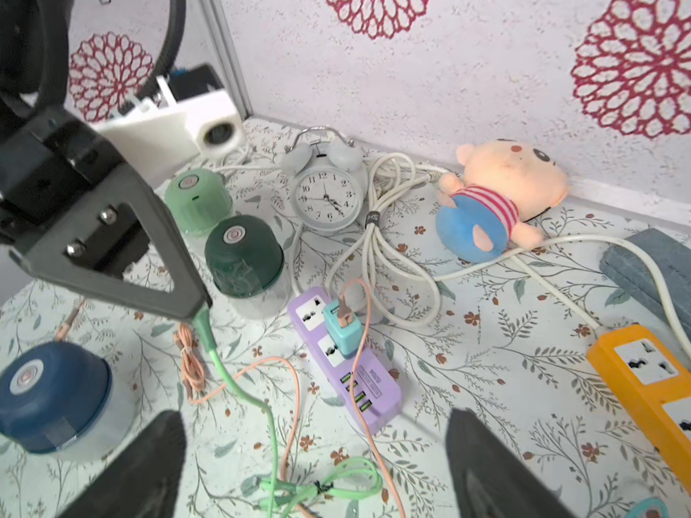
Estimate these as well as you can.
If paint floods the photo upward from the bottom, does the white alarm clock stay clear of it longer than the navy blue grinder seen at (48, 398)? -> yes
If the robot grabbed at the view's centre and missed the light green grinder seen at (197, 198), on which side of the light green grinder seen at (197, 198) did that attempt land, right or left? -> right
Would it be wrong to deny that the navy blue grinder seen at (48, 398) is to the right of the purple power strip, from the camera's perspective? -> no
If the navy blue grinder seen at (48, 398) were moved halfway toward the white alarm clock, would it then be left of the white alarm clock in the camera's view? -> yes
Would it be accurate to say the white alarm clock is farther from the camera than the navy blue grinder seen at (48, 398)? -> yes
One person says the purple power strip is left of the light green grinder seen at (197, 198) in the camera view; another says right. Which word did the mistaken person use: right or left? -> left
